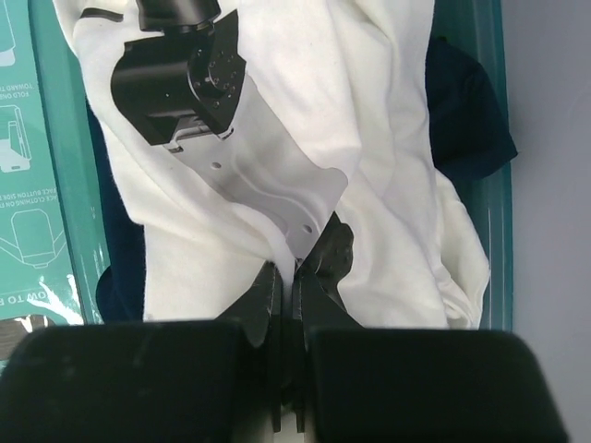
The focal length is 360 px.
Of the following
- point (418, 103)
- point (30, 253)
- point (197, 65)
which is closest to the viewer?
point (197, 65)

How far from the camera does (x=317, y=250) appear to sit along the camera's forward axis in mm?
145

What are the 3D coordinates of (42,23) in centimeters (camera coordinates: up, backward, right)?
(13.3, -24.2, -17.2)

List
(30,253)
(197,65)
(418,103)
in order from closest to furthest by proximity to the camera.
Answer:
(197,65) → (418,103) → (30,253)

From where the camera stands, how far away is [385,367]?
3.2cm

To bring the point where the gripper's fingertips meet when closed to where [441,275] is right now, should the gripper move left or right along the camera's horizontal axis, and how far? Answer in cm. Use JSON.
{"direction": "right", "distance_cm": 8.8}

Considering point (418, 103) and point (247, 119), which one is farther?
point (418, 103)

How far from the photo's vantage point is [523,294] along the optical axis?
8.82 inches

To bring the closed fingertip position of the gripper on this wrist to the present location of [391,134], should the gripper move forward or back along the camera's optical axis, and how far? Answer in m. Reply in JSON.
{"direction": "forward", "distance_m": 0.033}

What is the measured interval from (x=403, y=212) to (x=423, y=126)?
0.160ft

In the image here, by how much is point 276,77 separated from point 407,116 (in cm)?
7.7

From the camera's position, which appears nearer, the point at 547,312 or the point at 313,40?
the point at 313,40

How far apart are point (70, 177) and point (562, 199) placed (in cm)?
30.9

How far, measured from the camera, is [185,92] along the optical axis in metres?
0.146

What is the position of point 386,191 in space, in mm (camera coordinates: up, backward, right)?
(15, -189, 47)

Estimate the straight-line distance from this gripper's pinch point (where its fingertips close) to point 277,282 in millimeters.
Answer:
40

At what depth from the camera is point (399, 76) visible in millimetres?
178

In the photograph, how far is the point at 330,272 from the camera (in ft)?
0.490

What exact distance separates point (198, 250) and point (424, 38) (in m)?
0.150

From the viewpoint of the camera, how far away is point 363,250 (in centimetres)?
17.9

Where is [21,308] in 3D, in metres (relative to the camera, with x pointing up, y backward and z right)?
(-0.065, -0.264, -0.203)

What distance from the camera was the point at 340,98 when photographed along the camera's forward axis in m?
0.161

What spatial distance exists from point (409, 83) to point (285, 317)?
0.150 m

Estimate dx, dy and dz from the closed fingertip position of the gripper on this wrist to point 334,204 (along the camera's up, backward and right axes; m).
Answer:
(0.025, -0.007, 0.019)

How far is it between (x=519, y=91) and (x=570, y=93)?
33 millimetres

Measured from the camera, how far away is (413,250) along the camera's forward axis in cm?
18.4

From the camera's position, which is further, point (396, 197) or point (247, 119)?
point (396, 197)
